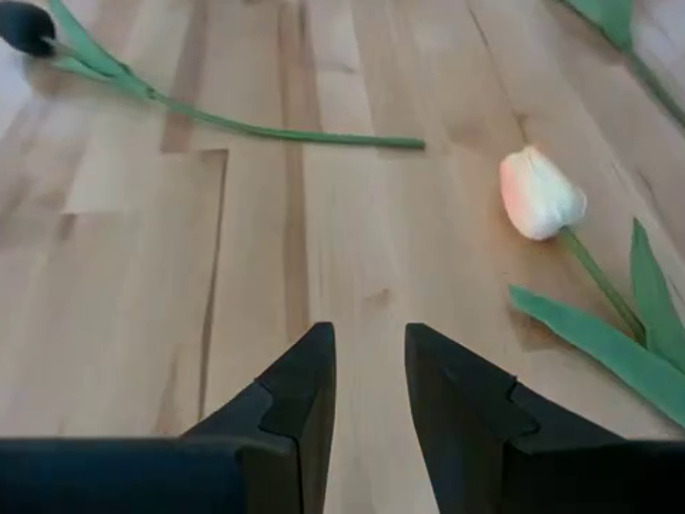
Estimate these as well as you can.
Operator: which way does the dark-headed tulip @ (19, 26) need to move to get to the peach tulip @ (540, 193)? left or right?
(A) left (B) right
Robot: B
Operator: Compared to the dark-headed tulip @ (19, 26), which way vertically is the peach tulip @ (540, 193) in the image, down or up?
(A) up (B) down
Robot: B
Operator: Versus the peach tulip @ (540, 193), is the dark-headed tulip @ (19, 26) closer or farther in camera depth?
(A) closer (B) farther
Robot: B
